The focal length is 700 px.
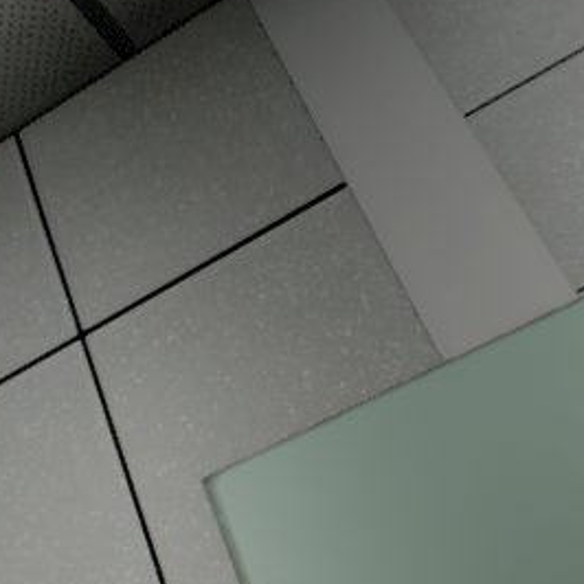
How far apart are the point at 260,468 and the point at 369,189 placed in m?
0.70

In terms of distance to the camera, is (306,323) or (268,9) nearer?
(306,323)

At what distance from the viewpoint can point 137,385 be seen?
66.7 inches

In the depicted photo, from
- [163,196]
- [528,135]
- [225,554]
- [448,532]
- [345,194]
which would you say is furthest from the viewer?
[163,196]

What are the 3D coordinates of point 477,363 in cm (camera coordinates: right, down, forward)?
(33, 13, 126)

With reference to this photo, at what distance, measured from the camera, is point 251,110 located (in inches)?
73.0

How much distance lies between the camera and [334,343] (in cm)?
157

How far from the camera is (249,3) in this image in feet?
6.35

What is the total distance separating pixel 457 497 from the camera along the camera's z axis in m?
1.18

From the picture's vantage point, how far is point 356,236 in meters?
1.64

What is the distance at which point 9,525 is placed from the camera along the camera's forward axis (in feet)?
5.50

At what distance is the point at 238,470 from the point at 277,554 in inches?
6.7

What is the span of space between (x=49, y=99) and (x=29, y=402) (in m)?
0.86

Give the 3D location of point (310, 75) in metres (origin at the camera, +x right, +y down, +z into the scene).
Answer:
(0.04, -0.52, 1.79)

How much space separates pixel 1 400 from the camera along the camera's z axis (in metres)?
1.81

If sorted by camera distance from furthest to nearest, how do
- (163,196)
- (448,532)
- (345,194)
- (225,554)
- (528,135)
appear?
(163,196) > (345,194) > (528,135) > (225,554) > (448,532)

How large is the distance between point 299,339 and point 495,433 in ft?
1.75

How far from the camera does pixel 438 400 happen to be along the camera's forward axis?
1.25m

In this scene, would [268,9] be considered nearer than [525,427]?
No

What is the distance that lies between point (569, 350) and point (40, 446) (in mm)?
1253

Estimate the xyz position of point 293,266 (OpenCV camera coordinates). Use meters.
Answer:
(0.00, -0.05, 1.67)

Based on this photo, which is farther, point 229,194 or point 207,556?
point 229,194

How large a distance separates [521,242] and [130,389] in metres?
0.96
